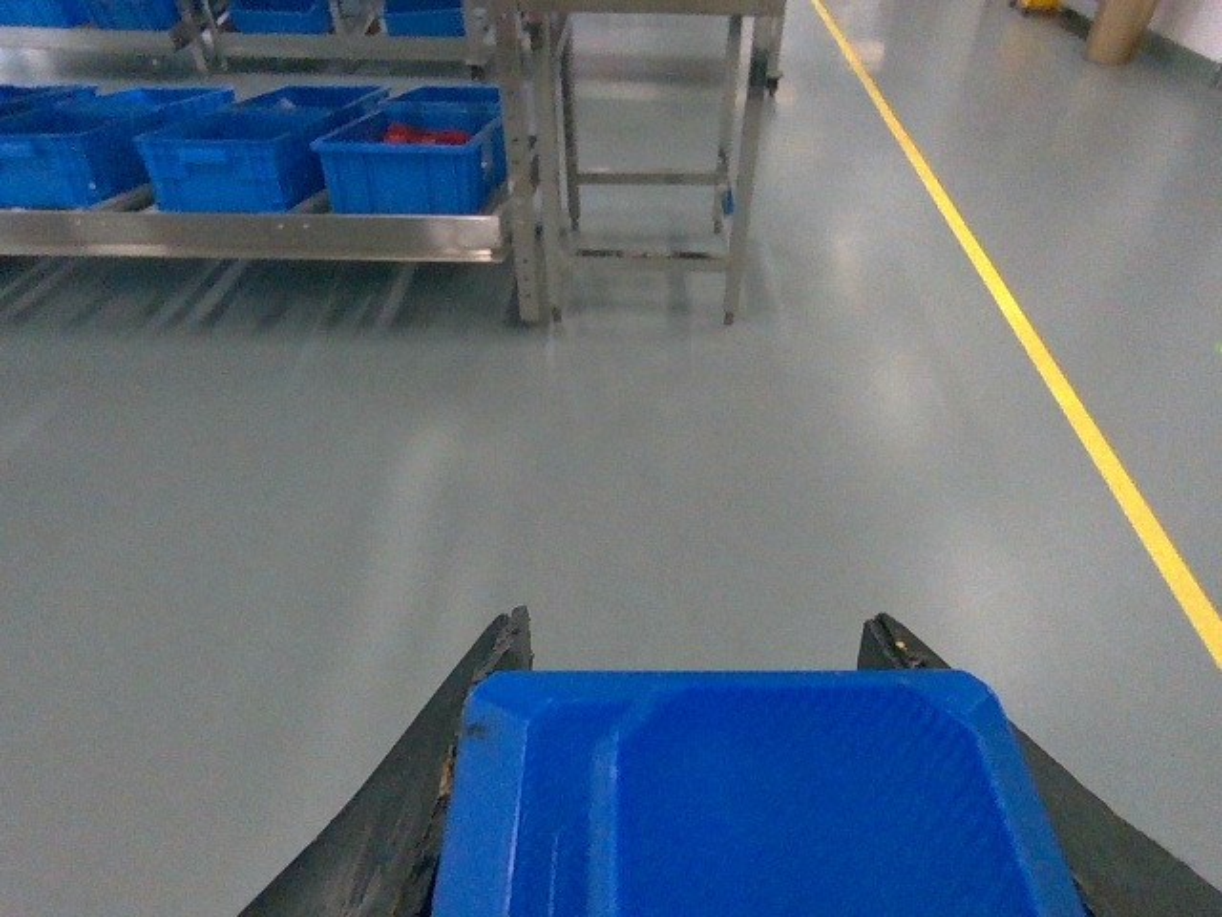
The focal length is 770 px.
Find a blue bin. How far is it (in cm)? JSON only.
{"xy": [375, 176], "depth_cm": 168.9}
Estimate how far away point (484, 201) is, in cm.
181.3
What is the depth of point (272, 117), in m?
2.029
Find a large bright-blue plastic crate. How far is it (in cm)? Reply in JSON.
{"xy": [833, 793], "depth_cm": 6.3}
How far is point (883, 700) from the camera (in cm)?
7.5
